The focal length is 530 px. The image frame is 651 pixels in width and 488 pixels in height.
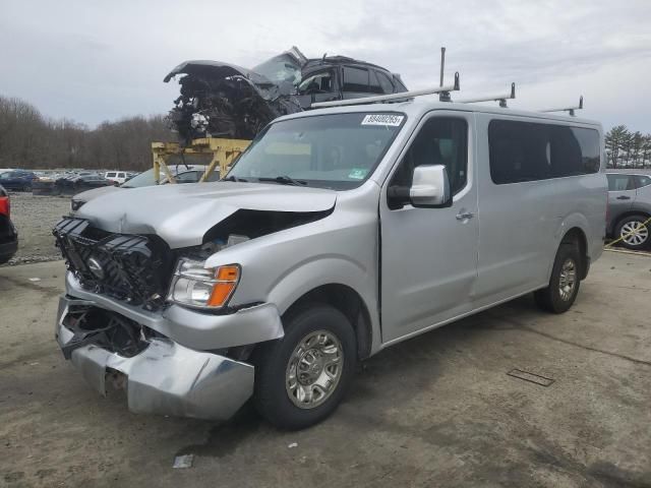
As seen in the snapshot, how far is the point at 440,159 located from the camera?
13.0 feet

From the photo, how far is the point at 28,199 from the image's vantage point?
2605 centimetres

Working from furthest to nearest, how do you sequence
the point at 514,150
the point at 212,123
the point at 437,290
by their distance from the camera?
the point at 212,123
the point at 514,150
the point at 437,290

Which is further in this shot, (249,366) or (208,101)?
(208,101)

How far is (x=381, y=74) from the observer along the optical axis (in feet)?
39.7

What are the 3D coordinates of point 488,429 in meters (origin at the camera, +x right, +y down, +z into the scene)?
(1.01, 1.15, 3.29)

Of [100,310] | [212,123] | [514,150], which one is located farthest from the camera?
[212,123]

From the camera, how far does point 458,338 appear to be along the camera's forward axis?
499cm

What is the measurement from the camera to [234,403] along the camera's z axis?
110 inches

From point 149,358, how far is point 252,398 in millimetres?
648

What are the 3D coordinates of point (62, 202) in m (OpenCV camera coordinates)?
(-11.60, -1.82, 23.42)

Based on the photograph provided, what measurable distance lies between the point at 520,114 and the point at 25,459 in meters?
4.52

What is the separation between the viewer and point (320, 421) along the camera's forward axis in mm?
3299

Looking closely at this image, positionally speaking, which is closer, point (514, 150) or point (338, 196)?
point (338, 196)

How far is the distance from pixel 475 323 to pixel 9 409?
13.6 ft

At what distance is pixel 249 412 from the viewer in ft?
11.4

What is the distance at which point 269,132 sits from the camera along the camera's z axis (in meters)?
4.58

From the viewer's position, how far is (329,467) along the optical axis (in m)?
2.87

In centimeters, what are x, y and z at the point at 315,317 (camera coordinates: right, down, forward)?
(-6, 43, 308)

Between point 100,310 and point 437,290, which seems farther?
point 437,290

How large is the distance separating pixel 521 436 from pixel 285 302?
166cm

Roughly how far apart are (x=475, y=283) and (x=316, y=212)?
1738 millimetres

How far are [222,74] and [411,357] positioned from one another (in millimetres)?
7342
